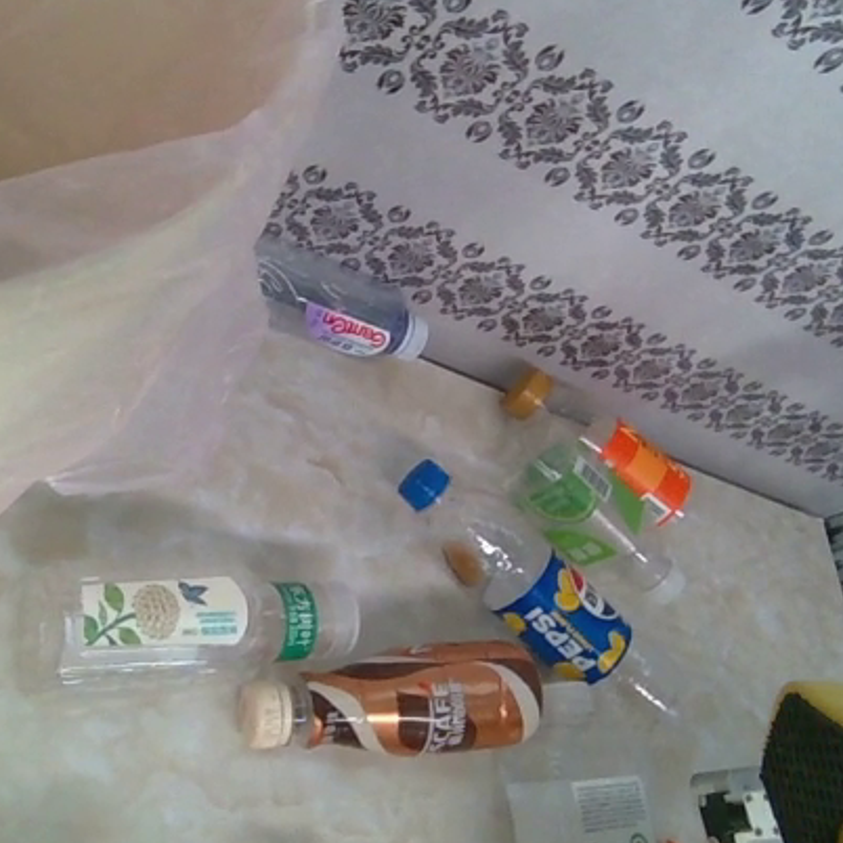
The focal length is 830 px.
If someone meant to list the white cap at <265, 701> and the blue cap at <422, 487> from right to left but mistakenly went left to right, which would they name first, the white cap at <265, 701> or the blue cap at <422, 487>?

The white cap

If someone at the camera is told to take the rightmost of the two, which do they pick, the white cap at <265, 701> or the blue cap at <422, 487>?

The blue cap

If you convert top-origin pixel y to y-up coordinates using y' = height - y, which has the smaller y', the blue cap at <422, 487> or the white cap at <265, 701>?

The white cap

